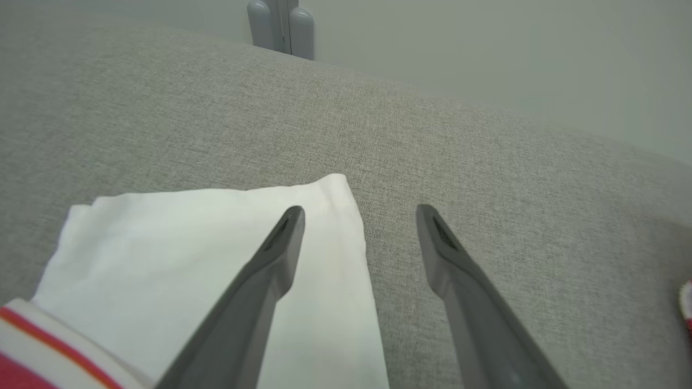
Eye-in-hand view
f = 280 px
The grey post at (281, 20) to the outer sleeve at (185, 254), how far?
Answer: 47.8 centimeters
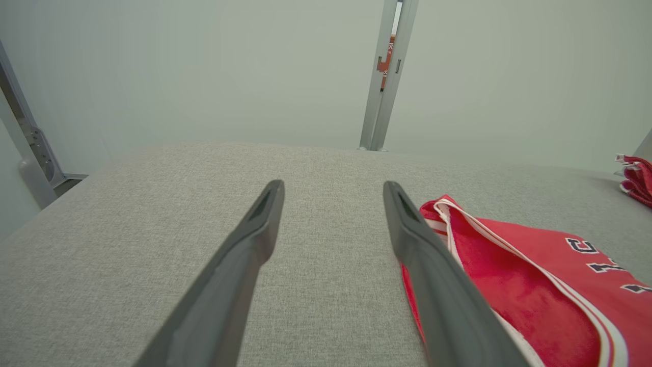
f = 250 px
The surface at (313, 57) to the garment at (535, 285), how far?
Answer: 64.8 centimeters
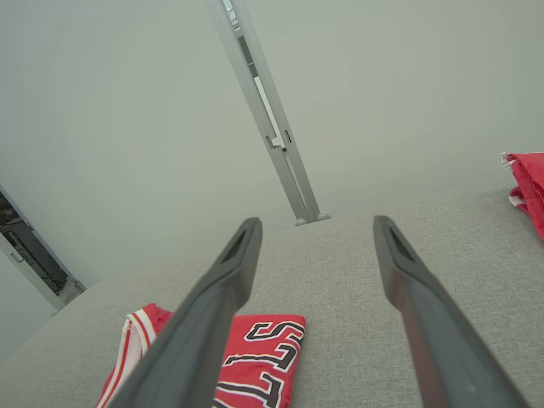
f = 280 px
The garment at (263, 357) to the surface at (76, 323), how far?
Answer: 44.4 centimeters
